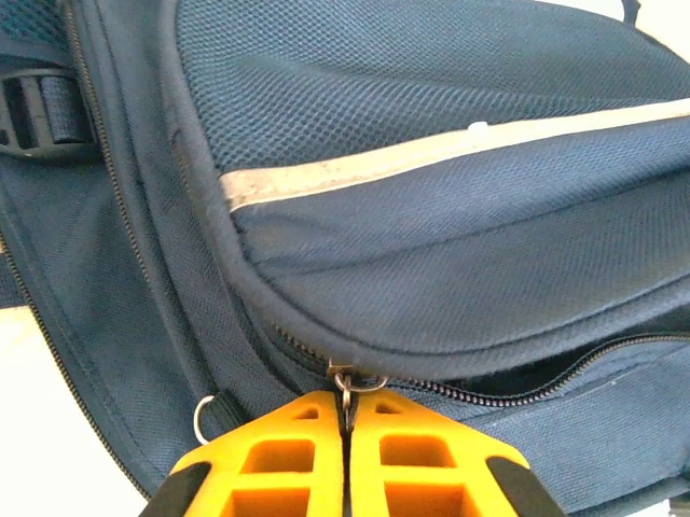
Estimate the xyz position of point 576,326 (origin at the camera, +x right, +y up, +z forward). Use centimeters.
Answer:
(4.4, -1.3, 7.8)

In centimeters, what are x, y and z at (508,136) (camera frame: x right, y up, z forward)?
(3.7, 2.7, 9.3)

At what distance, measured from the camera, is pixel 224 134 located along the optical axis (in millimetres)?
85

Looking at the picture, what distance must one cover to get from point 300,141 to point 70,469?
0.660 feet

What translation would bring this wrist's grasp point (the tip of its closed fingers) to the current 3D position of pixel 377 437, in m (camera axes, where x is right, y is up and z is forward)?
(0.005, 0.004, -0.024)

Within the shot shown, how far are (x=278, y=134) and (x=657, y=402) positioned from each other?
14.0 cm

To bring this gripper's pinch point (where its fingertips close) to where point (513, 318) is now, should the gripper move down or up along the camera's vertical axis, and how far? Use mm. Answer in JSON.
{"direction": "up", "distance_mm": 23}

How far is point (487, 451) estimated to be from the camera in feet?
0.211

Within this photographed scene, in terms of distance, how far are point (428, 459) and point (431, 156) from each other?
5.9cm

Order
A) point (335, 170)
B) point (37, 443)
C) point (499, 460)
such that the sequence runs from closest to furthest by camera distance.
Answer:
point (499, 460)
point (335, 170)
point (37, 443)

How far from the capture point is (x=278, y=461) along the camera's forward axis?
0.073 m

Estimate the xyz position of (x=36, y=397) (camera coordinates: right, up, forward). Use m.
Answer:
(-0.139, -0.065, 0.190)

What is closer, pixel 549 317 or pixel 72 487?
pixel 549 317

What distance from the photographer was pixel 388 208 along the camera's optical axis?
0.087 m

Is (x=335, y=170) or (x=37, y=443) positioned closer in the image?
(x=335, y=170)

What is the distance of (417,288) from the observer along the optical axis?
0.273 ft

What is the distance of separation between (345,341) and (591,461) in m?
0.100

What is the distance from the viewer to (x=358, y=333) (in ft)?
0.247

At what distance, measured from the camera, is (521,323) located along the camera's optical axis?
77mm

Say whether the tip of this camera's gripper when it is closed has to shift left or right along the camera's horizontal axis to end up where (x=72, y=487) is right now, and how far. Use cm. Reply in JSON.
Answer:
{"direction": "left", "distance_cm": 12.6}

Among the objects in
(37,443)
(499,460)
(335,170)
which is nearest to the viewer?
(499,460)

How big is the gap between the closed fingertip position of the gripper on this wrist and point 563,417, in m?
0.071

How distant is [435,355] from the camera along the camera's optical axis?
2.88 inches

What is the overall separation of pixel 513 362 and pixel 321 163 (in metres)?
0.053

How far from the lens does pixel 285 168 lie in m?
0.085

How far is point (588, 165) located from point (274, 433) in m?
0.089
